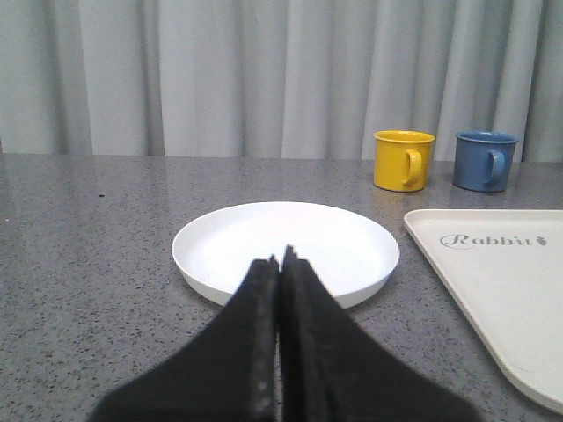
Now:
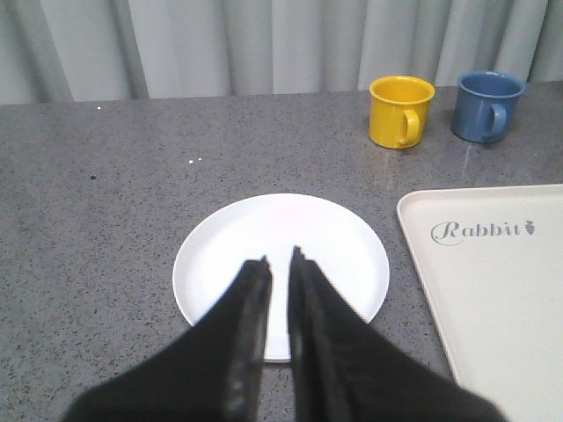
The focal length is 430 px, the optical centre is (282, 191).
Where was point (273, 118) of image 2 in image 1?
[280, 170]
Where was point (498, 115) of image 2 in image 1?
[496, 158]
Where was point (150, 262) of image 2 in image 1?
[149, 249]
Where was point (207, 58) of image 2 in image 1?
[223, 121]
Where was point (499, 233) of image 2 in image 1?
[510, 243]
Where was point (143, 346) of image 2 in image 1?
[131, 303]
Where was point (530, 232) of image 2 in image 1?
[543, 244]
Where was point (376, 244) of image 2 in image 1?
[387, 239]
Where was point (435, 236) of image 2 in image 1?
[444, 242]
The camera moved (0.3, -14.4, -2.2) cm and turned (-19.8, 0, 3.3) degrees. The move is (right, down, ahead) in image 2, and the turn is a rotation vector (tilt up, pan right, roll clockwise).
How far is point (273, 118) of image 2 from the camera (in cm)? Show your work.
Same point in image 1: (280, 170)
Lens distortion: small
Without the rotation = (280, 170) rotated by (19.8, 0, -3.3) degrees = (274, 12)
Shift in y = 12 − 118 = -106 px
Pixels from centre = 12 − 191 = -179 px
Depth = (focal length × move down − pixels from centre × move ahead) ÷ shift = (430 × (-14.4) − (-179) × (-2.2)) ÷ (-106) = (-6192 − 393.8) ÷ (-106) = -6585.8 ÷ (-106) = 62.1 cm
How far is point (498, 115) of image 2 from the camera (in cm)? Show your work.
Same point in image 1: (496, 158)
Lens distortion: small
Without the rotation = (496, 158) rotated by (19.8, 0, -3.3) degrees = (510, -16)
Shift in y = -16 − 115 = -131 px
Pixels from centre = -16 − 191 = -207 px
Depth = (focal length × move down − pixels from centre × move ahead) ÷ shift = (430 × (-14.4) − (-207) × (-2.2)) ÷ (-131) = (-6192 − 455.4) ÷ (-131) = -6647.4 ÷ (-131) = 50.7 cm
